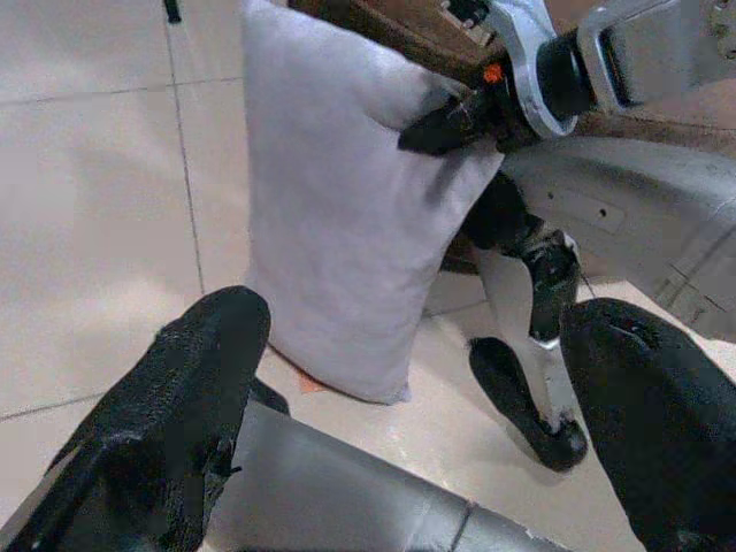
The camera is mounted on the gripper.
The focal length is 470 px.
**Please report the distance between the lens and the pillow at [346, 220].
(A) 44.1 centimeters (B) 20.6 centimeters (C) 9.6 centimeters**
A

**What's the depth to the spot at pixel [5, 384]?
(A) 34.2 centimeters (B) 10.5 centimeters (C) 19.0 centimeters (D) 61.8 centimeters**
D

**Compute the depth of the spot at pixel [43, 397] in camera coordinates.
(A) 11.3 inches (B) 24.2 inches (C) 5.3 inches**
B

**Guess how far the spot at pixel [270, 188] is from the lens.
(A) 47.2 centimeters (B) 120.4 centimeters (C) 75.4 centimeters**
A

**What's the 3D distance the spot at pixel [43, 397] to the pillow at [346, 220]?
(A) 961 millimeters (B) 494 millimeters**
B

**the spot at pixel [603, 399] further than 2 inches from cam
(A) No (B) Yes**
B

